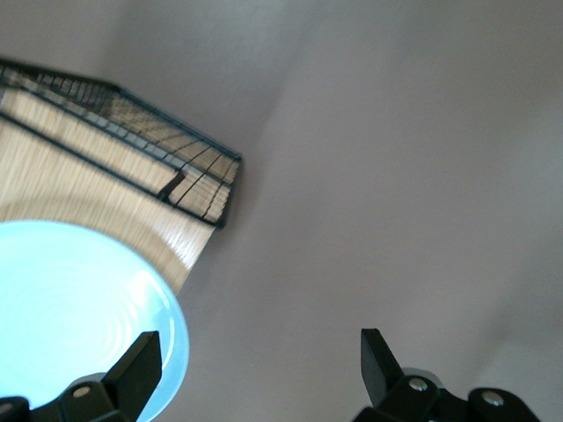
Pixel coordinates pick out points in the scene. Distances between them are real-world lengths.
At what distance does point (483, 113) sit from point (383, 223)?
0.171 meters

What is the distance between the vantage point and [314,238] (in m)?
0.422

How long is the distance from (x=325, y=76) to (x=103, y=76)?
234 millimetres

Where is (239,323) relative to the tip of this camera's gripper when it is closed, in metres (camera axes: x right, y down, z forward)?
(-0.047, 0.088, 0.287)

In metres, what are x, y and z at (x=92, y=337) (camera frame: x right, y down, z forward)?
(-0.144, 0.094, 0.254)

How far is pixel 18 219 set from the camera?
228mm

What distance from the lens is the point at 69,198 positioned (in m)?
0.227

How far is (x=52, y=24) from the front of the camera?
335mm

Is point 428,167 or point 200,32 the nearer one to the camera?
point 200,32

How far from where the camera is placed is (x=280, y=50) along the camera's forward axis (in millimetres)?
357

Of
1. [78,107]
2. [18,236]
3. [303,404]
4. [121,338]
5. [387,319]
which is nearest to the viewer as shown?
[78,107]

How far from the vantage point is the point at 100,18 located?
336 mm

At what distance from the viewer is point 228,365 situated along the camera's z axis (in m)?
0.468

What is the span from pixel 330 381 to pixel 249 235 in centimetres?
25.4

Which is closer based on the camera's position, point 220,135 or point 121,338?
point 121,338

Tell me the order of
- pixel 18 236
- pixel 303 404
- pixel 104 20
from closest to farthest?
pixel 18 236 → pixel 104 20 → pixel 303 404

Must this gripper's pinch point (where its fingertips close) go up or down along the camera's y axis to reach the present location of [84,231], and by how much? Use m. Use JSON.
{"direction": "up", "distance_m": 0.047}

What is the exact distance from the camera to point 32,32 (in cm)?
33.6

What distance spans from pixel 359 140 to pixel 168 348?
11.35 inches

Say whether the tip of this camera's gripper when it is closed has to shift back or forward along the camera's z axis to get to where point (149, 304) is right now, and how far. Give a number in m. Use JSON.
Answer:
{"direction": "forward", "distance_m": 0.085}

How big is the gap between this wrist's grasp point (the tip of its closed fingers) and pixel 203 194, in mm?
88

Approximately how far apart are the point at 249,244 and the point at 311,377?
22.3 cm

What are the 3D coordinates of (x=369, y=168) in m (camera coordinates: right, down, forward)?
(0.100, -0.052, 0.401)

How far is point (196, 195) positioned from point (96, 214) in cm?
9.0

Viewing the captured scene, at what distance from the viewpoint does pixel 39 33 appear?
33.7 cm

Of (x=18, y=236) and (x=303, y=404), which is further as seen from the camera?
(x=303, y=404)

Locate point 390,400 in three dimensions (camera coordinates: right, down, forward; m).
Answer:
(0.030, 0.053, 0.096)
